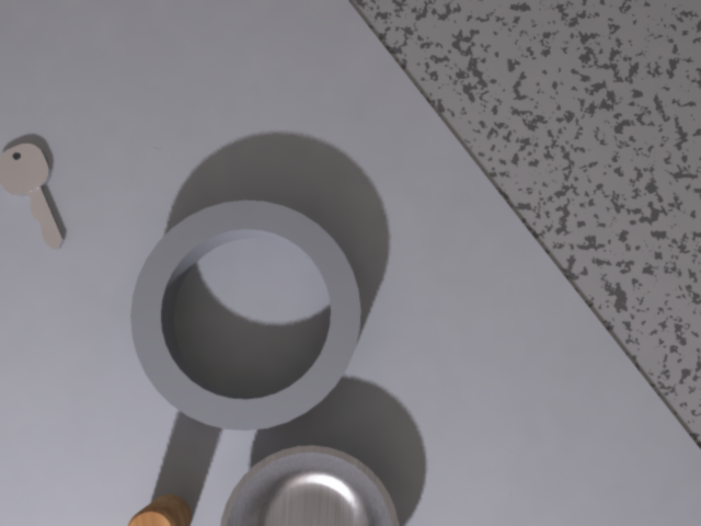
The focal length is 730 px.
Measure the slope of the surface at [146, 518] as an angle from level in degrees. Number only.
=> 2
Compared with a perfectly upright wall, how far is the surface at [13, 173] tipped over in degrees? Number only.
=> 90
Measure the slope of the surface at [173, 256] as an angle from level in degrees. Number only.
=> 1
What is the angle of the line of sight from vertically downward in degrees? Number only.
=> 7
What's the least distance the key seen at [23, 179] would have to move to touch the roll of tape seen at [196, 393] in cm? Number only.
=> 5
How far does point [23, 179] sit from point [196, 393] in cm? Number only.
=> 14
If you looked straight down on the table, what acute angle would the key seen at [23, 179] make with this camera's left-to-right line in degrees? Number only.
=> 65
